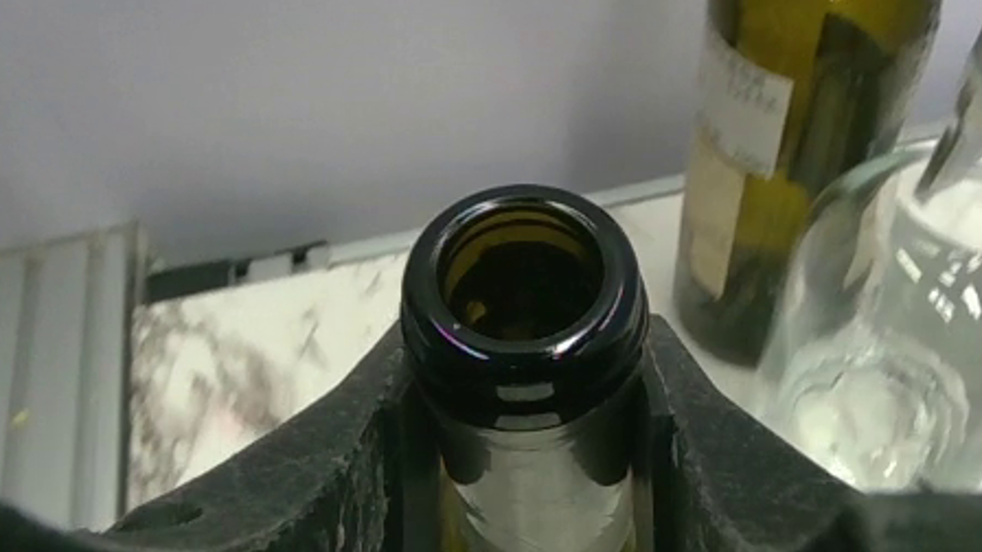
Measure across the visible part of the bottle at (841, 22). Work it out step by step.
Real size ~ 7.0 cm
Opposite edges: (709, 6), (933, 33)
Apparent size = sqrt((933 - 709)**2 + (33 - 6)**2) = 226 px
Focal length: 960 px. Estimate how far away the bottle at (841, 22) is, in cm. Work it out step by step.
Distance = focal length * real size / apparent size = 960 * 7.0 / 226 = 29.7 cm
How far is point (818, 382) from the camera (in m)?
0.324
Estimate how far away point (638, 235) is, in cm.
47.8
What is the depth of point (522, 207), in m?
0.117
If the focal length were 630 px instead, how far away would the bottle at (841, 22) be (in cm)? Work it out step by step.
Distance = focal length * real size / apparent size = 630 * 7.0 / 226 = 19.5 cm
